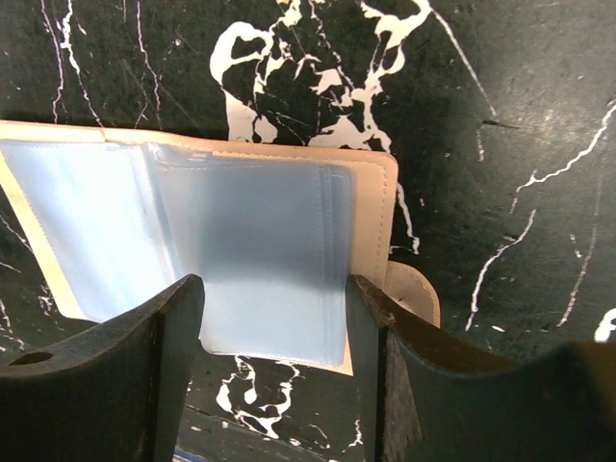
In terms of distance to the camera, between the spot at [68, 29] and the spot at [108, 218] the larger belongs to the spot at [108, 218].
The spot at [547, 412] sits 40 millimetres from the camera.
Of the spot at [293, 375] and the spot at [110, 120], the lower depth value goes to the spot at [110, 120].
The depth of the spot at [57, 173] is 157 millimetres.
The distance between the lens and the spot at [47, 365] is 67 millimetres.
